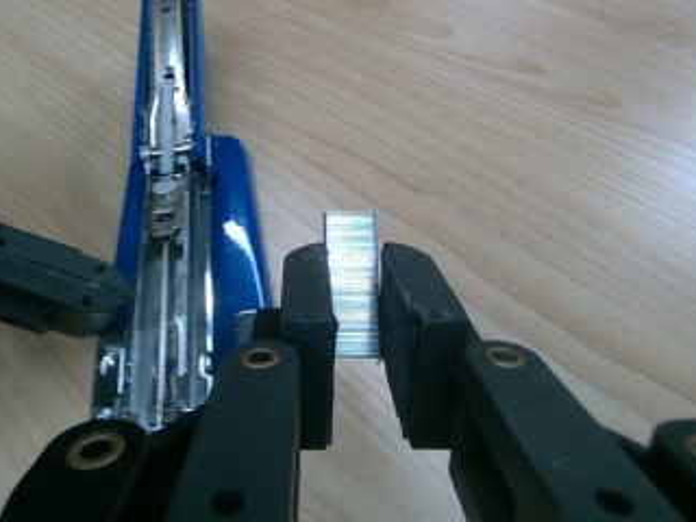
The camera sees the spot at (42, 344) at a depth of 16.0 centimetres.
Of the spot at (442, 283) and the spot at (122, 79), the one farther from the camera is the spot at (122, 79).
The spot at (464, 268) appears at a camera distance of 17.4 centimetres.
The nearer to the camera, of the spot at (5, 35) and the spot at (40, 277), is the spot at (40, 277).
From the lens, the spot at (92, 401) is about 13.6 centimetres away.
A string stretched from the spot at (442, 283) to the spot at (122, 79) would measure 22.0 centimetres.
